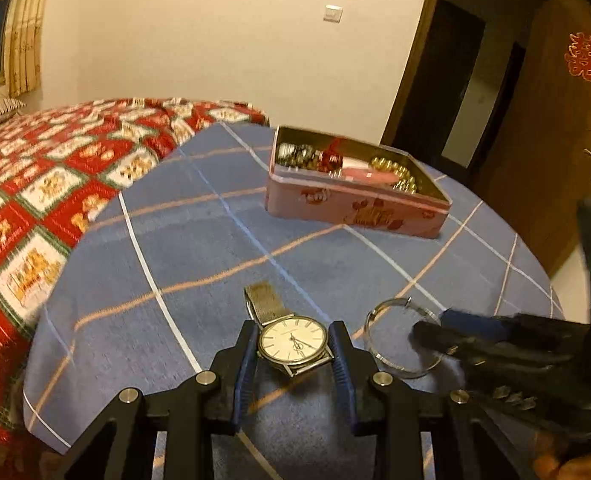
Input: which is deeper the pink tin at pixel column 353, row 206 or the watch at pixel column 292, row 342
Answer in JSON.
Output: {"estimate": "pink tin"}
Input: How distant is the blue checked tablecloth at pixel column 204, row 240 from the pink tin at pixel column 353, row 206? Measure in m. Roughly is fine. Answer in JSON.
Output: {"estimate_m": 0.14}
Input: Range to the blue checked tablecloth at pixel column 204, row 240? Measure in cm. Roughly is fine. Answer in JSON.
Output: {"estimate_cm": 20}
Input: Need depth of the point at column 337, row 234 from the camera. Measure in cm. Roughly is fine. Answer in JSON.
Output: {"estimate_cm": 24}
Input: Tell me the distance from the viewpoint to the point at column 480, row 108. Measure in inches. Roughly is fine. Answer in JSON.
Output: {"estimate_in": 90}
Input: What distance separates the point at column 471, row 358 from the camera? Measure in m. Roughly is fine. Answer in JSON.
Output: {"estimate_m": 0.10}
